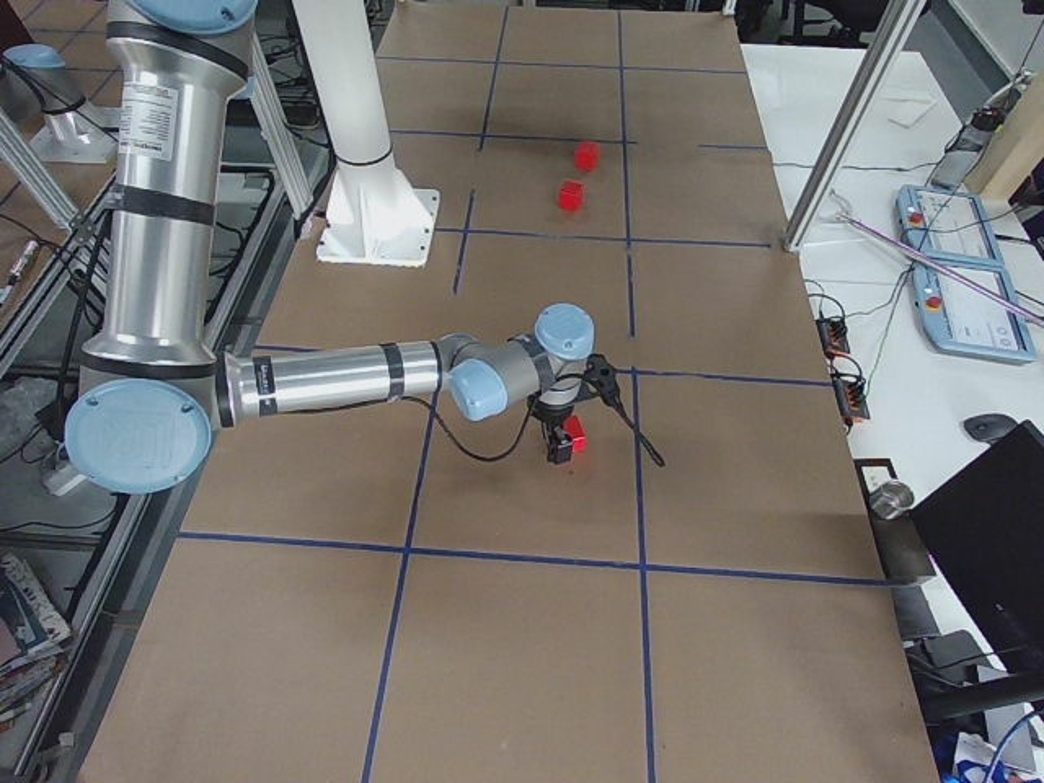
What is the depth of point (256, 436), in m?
1.149
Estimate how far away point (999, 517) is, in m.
0.825
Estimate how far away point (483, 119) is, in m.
1.770
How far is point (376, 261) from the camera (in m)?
1.408
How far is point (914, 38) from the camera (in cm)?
101.3
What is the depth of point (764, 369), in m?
1.246
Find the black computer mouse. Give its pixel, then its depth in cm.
(989, 428), 125.9 cm
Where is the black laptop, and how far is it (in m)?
(984, 527), 0.858 m
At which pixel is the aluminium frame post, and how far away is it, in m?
(893, 28), 1.023 m
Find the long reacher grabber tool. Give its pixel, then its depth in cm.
(881, 235), 162.0 cm
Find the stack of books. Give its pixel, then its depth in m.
(44, 641), 1.544 m
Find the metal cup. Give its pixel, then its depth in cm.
(889, 499), 108.6 cm
